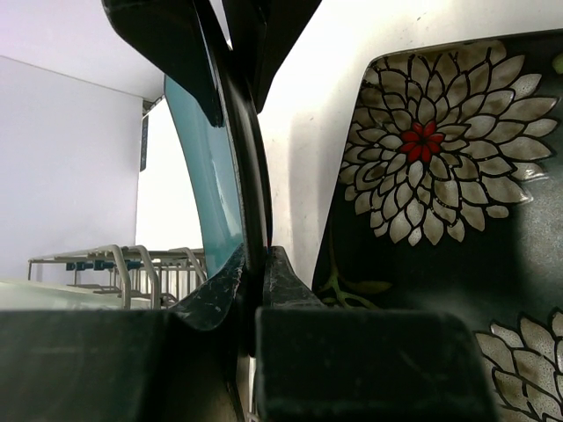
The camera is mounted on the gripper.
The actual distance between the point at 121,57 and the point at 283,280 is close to 61 centimetres.
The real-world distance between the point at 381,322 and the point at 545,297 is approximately 19 centimetres.
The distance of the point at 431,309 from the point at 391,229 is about 6 centimetres.
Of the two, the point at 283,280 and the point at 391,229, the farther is the point at 391,229.
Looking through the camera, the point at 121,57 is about 58 centimetres away.
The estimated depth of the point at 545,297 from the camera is 17 centimetres.
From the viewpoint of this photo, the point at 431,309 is 22 centimetres away.
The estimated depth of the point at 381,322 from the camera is 3 centimetres.
